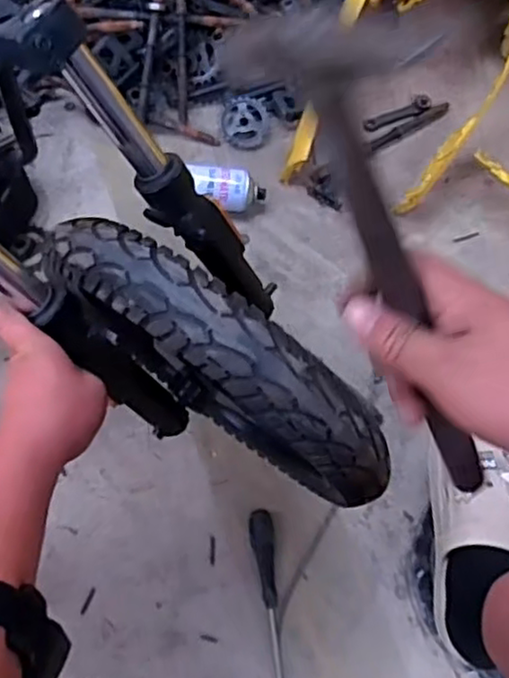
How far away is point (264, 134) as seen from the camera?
1128mm

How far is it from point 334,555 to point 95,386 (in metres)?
0.56

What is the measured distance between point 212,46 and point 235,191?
0.30 m

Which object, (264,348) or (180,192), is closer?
(264,348)

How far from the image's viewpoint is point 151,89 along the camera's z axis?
112.6 centimetres

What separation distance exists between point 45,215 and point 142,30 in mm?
352

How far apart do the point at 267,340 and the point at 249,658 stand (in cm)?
57.0

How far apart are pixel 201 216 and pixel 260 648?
0.58 metres

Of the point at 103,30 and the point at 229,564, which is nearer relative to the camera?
the point at 229,564

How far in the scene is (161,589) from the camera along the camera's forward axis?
3.002 feet

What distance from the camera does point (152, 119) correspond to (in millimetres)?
1126

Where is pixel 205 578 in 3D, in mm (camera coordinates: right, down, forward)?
(-65, 310, 921)

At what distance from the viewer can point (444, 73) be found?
4.025ft

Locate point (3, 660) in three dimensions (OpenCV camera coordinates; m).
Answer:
(-0.130, 0.165, 0.369)

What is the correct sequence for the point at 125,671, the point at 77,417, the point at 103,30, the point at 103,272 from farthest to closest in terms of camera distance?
the point at 103,30 → the point at 125,671 → the point at 103,272 → the point at 77,417

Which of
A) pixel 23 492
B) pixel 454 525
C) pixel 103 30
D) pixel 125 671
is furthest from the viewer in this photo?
pixel 103 30

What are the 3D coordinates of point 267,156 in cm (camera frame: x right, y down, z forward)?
(2.3, -31.0, 111.7)

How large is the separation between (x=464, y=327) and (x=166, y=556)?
719mm

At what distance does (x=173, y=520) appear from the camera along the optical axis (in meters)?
0.94

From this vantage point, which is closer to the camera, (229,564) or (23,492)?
(23,492)

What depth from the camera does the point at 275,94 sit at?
1138 millimetres

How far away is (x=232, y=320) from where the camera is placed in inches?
18.88

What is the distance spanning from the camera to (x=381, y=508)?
0.95 metres
